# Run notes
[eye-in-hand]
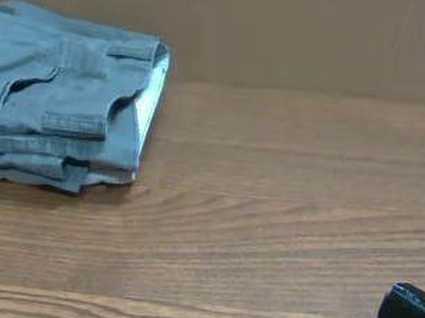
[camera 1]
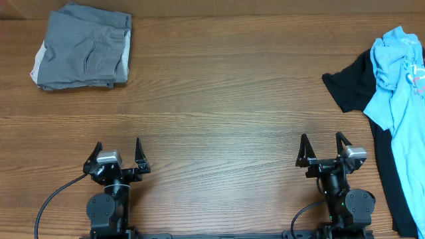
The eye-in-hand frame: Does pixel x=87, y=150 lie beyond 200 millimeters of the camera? Yep.
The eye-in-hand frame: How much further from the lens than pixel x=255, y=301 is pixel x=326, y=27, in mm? 254 millimeters.
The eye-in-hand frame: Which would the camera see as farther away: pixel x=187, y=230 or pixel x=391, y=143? Pixel x=391, y=143.
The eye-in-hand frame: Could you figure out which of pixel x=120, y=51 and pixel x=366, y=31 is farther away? Pixel x=366, y=31.
